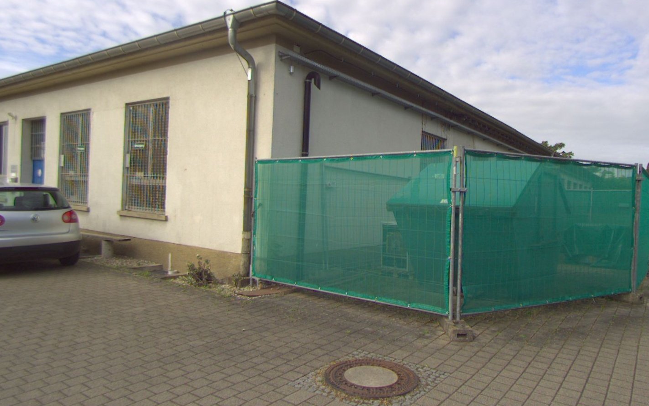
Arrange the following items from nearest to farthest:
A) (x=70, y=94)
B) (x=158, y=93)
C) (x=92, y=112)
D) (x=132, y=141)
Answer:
(x=158, y=93)
(x=132, y=141)
(x=92, y=112)
(x=70, y=94)

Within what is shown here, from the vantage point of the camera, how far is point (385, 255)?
5543 mm

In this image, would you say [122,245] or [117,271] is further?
[122,245]

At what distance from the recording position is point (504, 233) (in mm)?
5429

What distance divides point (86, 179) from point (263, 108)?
5.88 metres

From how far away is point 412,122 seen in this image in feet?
36.2

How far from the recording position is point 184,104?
336 inches

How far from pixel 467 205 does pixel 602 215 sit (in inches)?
92.3

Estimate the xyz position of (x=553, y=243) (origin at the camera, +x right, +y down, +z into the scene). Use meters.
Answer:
(2.96, 0.50, 5.69)

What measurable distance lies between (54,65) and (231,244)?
6.77 m

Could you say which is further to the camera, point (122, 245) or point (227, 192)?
point (122, 245)

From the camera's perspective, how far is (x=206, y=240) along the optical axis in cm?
814

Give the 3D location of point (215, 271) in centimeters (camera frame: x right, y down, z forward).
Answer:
(-188, 115, 793)

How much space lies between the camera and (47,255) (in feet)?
29.6

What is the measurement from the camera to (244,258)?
740 cm

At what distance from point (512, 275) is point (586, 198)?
1654 mm

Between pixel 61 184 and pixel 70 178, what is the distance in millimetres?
508

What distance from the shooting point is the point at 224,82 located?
7920 mm

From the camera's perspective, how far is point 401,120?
417 inches

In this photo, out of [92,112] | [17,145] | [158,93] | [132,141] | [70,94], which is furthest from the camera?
[17,145]

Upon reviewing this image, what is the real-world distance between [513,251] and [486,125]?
34.4ft

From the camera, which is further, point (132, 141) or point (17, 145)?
point (17, 145)

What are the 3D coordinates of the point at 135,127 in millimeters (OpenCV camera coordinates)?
(-4049, -1563, 9889)
